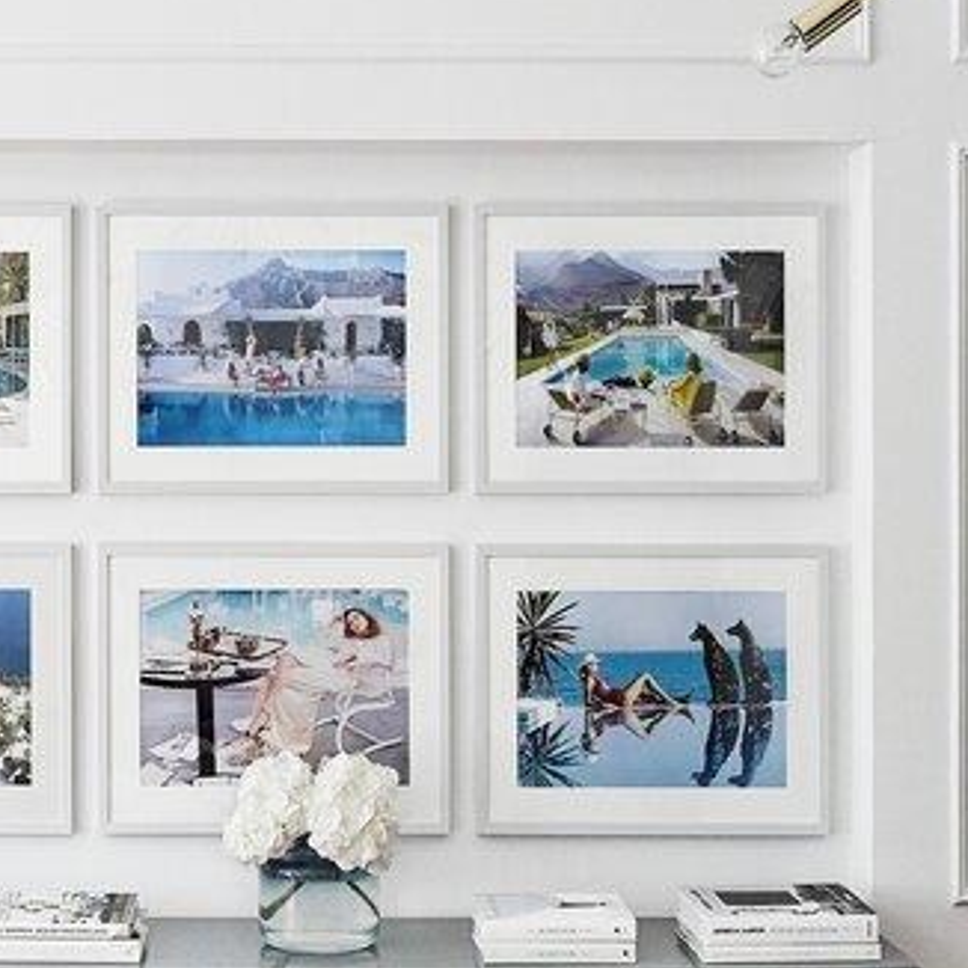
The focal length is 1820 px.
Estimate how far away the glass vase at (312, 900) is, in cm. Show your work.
Edges: (257, 909), (380, 909)
True size ≈ 20.7 cm
Size in the image = 380 − 257 = 123 px
Distance from the camera = focal length × true size / size in the image = 1820 × 20.7 / 123 = 306.3 cm
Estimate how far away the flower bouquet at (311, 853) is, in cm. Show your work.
Edges: (298, 754), (298, 956)
True size ≈ 33.5 cm
Size in the image = 956 − 754 = 202 px
Distance from the camera = focal length × true size / size in the image = 1820 × 33.5 / 202 = 301.8 cm
